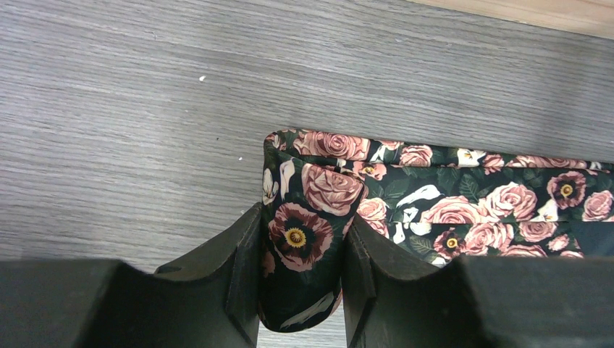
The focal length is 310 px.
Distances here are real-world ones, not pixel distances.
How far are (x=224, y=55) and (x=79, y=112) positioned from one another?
79 millimetres

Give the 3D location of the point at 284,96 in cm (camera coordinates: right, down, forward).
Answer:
(-1.2, -4.2, 16.6)

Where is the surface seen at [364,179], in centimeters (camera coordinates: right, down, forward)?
(3.1, 0.2, 16.9)

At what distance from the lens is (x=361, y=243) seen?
0.319ft

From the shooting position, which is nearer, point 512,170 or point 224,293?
point 224,293

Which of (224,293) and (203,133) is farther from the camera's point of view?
(203,133)

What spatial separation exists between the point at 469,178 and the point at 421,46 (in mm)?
77

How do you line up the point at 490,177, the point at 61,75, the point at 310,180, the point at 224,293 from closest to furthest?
the point at 224,293 < the point at 310,180 < the point at 61,75 < the point at 490,177

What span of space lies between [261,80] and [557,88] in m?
0.169

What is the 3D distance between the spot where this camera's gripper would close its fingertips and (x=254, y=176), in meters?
0.040

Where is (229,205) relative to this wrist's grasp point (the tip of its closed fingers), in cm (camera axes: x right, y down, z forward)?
(-4.1, -0.1, 2.6)

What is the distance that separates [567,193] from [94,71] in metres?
0.268

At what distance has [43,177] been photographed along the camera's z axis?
0.163 meters

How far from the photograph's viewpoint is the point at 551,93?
179mm

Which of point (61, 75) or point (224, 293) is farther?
point (61, 75)

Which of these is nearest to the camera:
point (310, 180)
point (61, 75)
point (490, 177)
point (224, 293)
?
point (224, 293)

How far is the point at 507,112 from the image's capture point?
0.587 ft

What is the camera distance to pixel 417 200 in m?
0.174

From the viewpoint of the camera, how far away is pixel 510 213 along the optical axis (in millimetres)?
180

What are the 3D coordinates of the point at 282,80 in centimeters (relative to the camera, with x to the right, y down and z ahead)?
(-1.3, -5.0, 16.4)

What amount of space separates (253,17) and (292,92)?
42 millimetres

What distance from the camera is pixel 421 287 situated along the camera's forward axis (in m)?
0.043

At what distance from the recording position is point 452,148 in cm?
17.8

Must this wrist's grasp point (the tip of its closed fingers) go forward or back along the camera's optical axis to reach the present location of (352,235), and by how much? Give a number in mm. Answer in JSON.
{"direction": "back", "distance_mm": 44}

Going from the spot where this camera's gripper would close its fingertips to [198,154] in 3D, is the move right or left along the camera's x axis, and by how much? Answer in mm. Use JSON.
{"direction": "left", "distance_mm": 56}

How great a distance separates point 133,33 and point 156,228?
3.99 inches

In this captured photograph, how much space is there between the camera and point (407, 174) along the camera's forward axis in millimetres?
171
